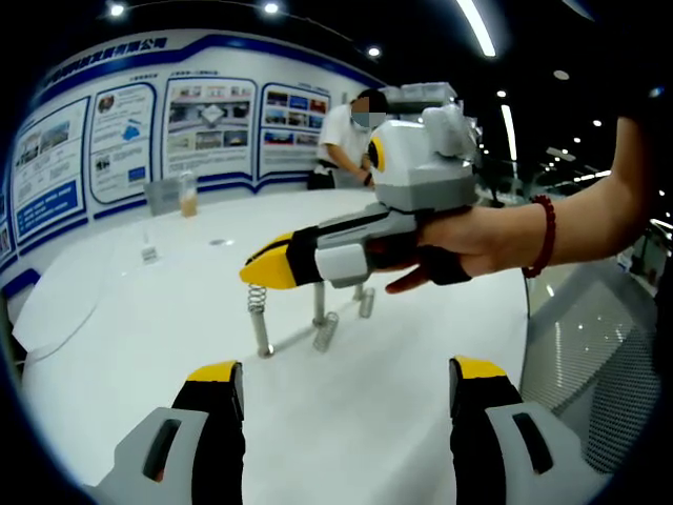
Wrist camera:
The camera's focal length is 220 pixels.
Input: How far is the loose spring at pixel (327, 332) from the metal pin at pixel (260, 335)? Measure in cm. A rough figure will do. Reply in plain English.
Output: The metal pin at pixel (260, 335) lies at a distance from the loose spring at pixel (327, 332) of about 8cm.
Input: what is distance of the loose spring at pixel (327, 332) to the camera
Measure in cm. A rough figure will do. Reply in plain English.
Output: The distance between the lens and the loose spring at pixel (327, 332) is 24cm.
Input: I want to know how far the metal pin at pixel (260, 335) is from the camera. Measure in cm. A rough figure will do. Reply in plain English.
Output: Along the camera's viewing axis, the metal pin at pixel (260, 335) is 19cm out.
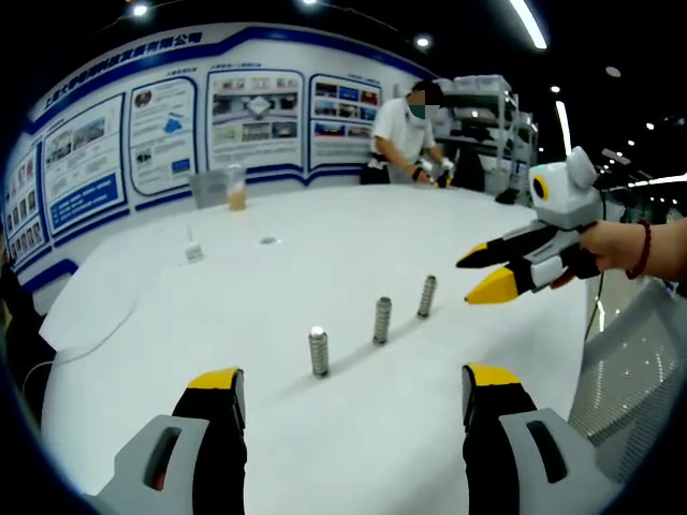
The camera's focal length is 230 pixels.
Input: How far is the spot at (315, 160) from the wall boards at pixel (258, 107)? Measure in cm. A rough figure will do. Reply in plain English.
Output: The wall boards at pixel (258, 107) lies at a distance from the spot at (315, 160) of about 84cm.
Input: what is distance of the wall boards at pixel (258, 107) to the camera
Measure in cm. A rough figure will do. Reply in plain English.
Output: The distance between the lens and the wall boards at pixel (258, 107) is 163cm.
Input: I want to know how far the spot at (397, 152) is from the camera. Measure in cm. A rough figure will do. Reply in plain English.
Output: Along the camera's viewing axis, the spot at (397, 152) is 134cm out.
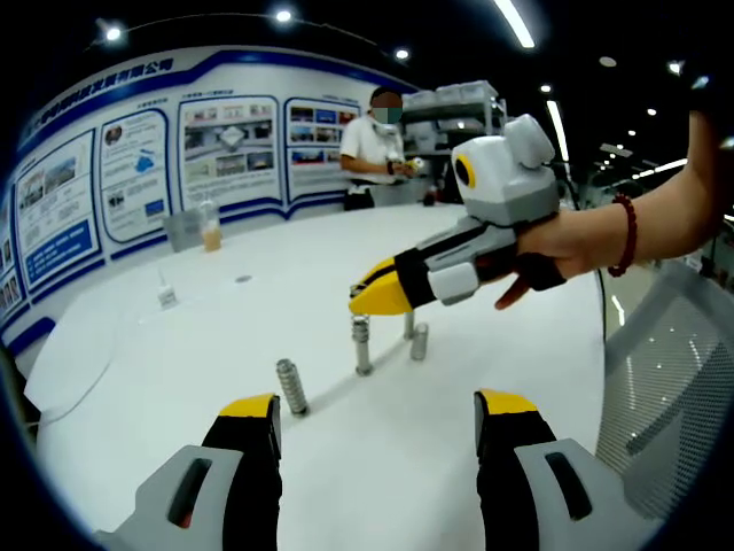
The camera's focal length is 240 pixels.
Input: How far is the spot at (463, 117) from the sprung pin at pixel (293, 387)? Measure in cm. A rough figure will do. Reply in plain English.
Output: The sprung pin at pixel (293, 387) lies at a distance from the spot at (463, 117) of about 309cm.
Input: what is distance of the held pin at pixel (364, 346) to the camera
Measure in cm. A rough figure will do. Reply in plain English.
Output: The distance between the lens and the held pin at pixel (364, 346) is 21cm.
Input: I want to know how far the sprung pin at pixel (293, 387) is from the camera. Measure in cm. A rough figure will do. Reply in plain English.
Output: Along the camera's viewing axis, the sprung pin at pixel (293, 387) is 16cm out.
